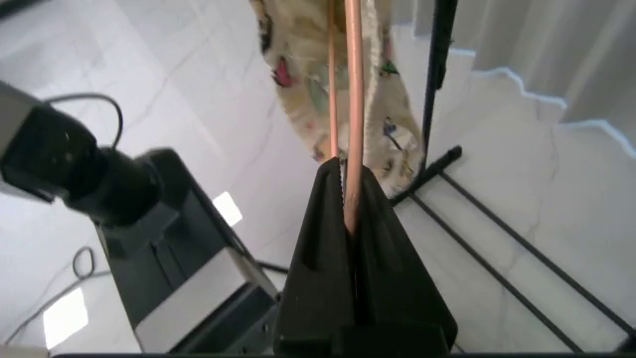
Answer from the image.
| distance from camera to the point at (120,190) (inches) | 14.9 |
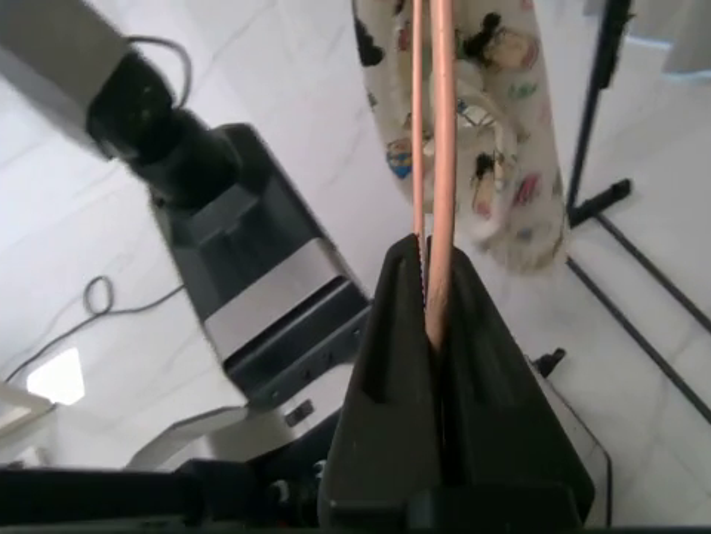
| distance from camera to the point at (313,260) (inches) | 17.9 |
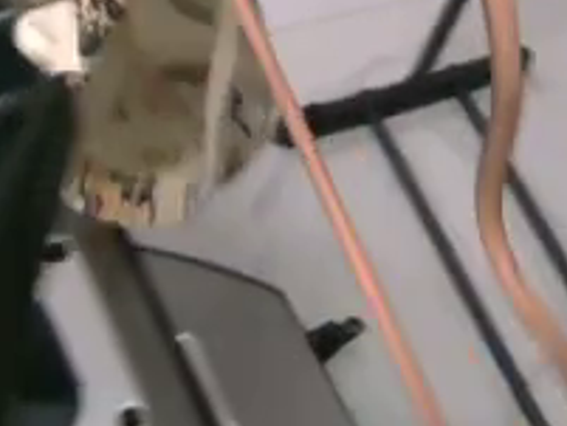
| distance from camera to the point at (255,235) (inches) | 44.6 |
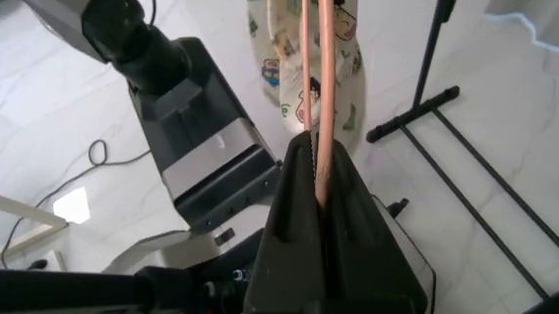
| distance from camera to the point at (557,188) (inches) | 38.9 |
